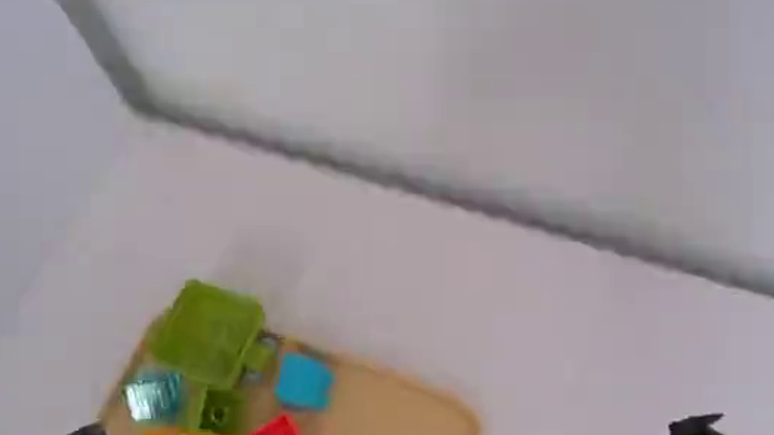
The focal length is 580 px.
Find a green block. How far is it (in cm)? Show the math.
Pixel: (212, 326)
Opposite edges: (187, 374), (224, 290)
Size in the image = sqrt((224 - 187)^2 + (374 - 290)^2) = 92 px
True size: about 6.5 cm
Depth = focal length * true size / size in the image = 580 * 6.5 / 92 = 41.0 cm
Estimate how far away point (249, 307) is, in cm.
42.5
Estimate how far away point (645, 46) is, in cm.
32.2
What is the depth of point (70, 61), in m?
0.463
